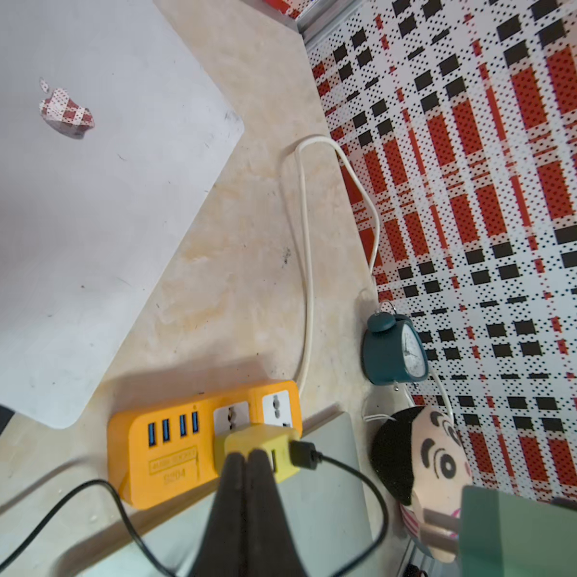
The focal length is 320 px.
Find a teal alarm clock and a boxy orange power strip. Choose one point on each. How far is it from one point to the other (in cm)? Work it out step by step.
Teal alarm clock: at (394, 361), depth ≈ 41.2 cm
Boxy orange power strip: at (163, 439), depth ≈ 19.9 cm
Gap in the image plane ≈ 24.1 cm
Depth gap = 41.2 − 19.9 = 21.3 cm
Total distance = √(gap in the image plane² + depth gap²) = √(24.1² + 21.3²) = 32.2 cm
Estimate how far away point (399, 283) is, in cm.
56.5
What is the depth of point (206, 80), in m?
0.31
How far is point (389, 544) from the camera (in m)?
0.40
